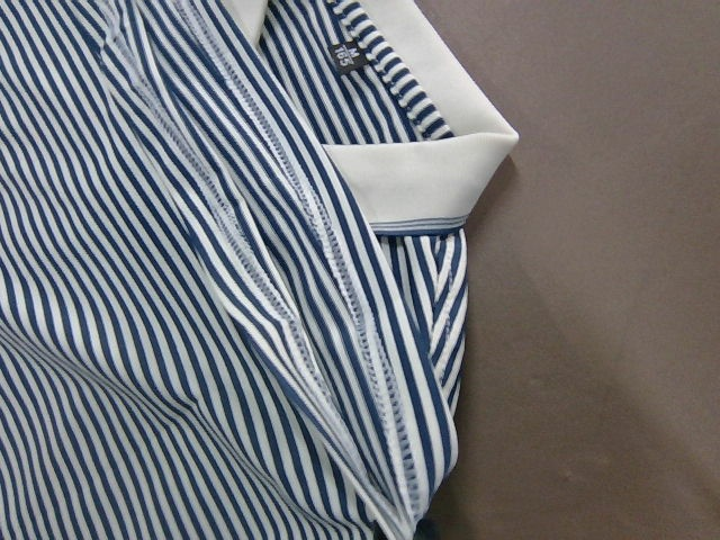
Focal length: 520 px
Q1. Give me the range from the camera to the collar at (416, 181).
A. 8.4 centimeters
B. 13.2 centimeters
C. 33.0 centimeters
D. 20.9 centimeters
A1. D.

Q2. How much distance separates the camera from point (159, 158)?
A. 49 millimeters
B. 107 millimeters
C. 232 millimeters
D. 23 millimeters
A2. C.

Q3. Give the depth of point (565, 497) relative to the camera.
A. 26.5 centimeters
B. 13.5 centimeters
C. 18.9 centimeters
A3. C.

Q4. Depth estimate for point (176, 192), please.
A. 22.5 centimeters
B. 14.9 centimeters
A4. A.

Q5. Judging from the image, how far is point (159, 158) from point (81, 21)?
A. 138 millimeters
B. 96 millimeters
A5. B.

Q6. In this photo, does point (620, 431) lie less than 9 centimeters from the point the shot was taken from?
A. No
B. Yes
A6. A.

